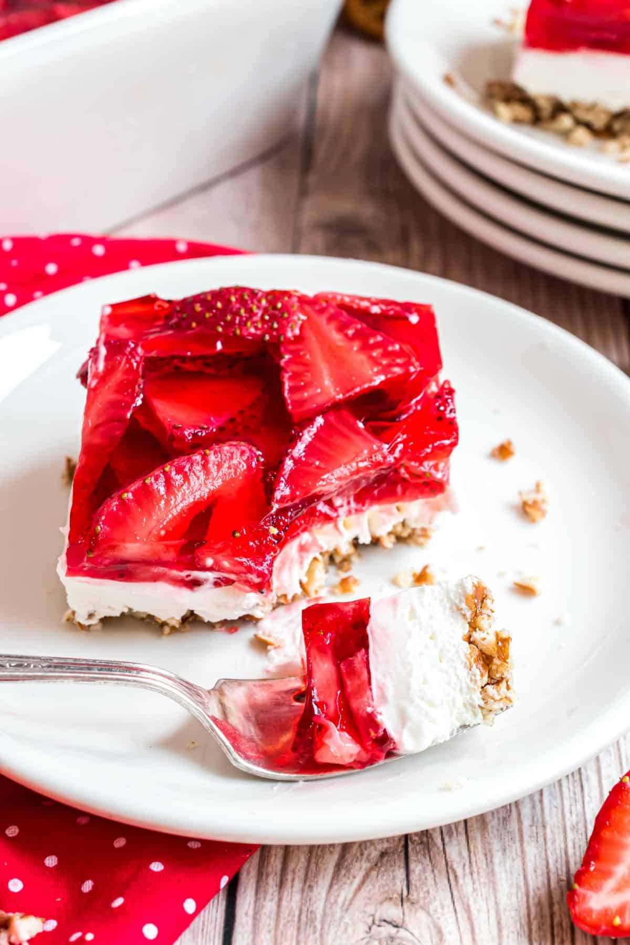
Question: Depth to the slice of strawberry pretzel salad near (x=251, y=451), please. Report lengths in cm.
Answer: Depth: 30.1 centimetres.

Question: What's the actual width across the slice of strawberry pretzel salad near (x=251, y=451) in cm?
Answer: Roughly 8.3 centimetres.

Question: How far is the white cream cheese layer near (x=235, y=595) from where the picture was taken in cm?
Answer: Approximately 30.2 centimetres.

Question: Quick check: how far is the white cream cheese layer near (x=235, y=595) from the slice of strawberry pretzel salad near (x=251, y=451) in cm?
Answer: Close to 2.7 centimetres.

